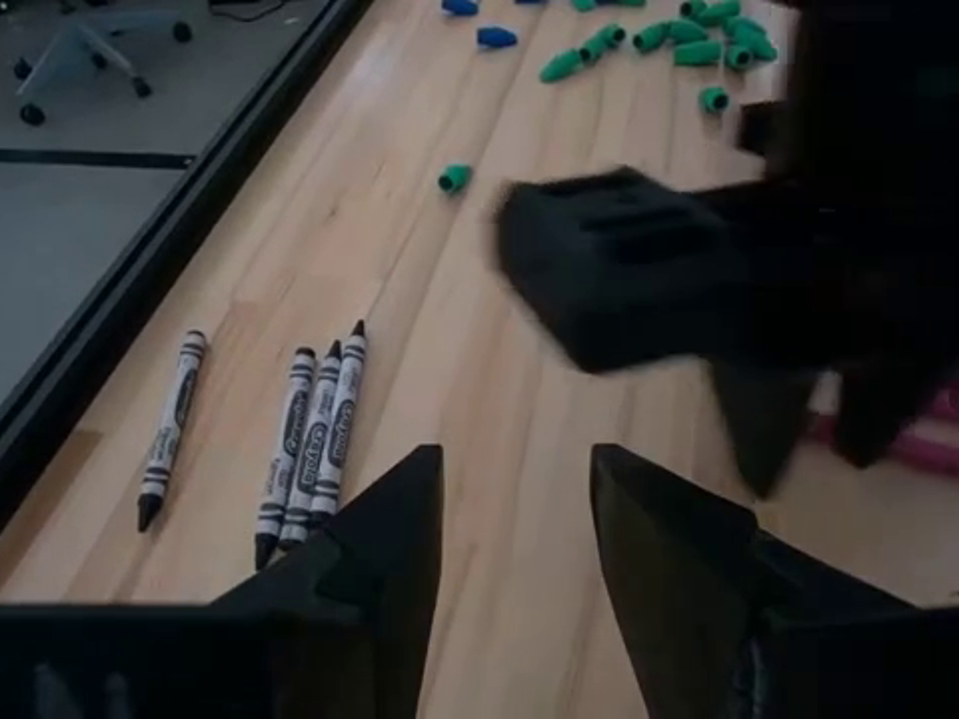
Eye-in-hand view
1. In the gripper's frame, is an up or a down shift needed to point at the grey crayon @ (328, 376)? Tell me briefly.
You'd move down.
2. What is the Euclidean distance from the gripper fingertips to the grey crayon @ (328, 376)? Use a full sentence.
The gap from the gripper tips to the grey crayon @ (328, 376) is around 161 millimetres.
